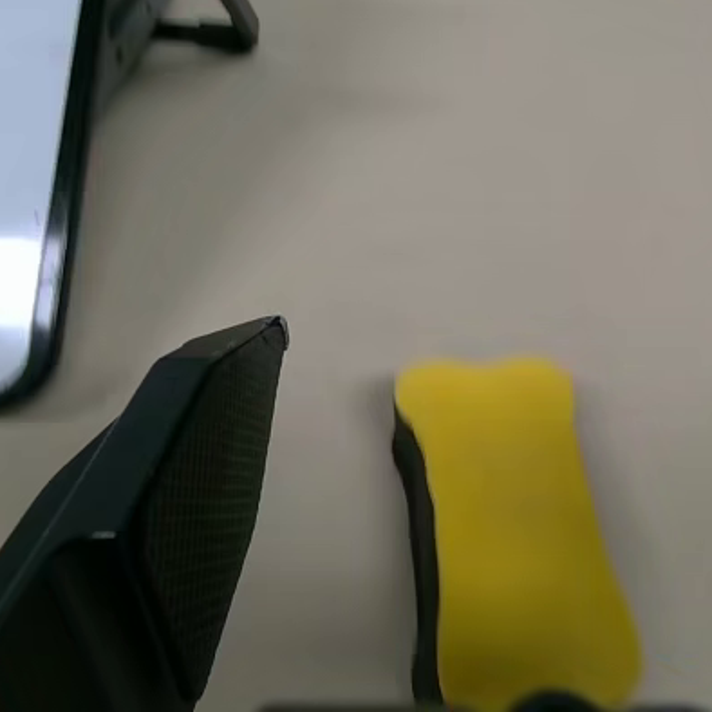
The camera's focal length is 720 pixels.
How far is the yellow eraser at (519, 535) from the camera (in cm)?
16.0
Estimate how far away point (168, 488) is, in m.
0.064
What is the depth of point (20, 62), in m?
0.191
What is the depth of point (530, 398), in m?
0.180
